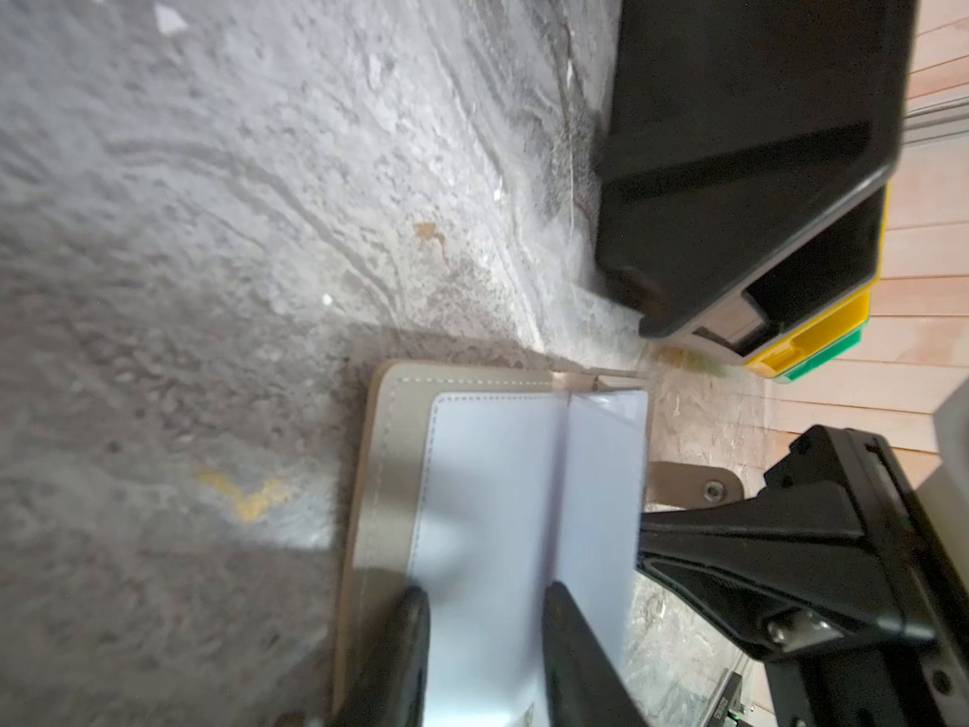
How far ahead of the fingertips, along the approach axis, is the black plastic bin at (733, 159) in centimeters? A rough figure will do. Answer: 7 centimeters.
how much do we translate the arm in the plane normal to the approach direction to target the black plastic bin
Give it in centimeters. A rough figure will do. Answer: Right: 7 centimeters, up: 9 centimeters.
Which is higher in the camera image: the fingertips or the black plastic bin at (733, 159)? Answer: The black plastic bin at (733, 159).
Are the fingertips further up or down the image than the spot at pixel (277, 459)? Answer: Down.
